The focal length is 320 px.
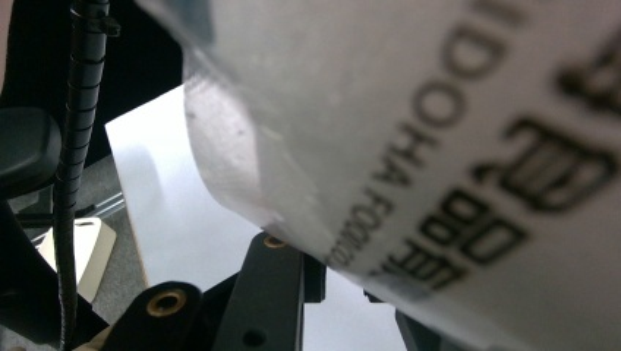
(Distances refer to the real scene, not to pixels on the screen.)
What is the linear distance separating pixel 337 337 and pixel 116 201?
1.208 metres

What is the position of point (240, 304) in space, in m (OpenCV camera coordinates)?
(-0.014, 0.026, 0.064)

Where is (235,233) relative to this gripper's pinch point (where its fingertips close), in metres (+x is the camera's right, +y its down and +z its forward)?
(-0.067, 0.038, 0.133)

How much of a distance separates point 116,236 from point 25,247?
3.035ft

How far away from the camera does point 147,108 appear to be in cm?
35.8

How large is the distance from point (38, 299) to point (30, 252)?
0.166 feet

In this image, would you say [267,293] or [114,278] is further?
[114,278]

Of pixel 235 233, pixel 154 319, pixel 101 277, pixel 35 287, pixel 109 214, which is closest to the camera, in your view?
pixel 154 319

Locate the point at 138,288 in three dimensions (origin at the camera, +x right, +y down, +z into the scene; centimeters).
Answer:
(-52.0, 34.5, 95.9)

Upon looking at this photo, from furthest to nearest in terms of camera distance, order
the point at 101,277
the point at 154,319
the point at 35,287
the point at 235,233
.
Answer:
the point at 101,277
the point at 35,287
the point at 235,233
the point at 154,319

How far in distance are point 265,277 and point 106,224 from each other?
3.937 ft

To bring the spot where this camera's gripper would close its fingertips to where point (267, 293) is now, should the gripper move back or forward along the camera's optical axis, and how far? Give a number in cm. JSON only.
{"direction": "back", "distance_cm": 4.5}

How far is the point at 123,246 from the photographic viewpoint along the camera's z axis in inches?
41.77

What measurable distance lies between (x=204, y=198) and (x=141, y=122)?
143 millimetres

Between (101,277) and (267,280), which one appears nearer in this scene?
(267,280)

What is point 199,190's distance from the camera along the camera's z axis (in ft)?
0.907

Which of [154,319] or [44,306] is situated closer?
[154,319]

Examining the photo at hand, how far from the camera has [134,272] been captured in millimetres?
994

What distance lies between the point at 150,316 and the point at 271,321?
0.024 meters

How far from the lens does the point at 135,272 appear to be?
0.993 m

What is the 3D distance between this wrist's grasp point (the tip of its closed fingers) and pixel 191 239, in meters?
0.177

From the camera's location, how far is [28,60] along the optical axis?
0.782m

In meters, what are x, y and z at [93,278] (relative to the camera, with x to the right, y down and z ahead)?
(-0.648, 0.310, 0.944)

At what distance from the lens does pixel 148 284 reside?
0.234m

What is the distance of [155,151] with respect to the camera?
1.036 feet

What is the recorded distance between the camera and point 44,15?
2.483 ft

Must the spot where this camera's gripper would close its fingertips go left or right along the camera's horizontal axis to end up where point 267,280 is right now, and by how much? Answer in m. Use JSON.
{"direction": "left", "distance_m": 0.018}
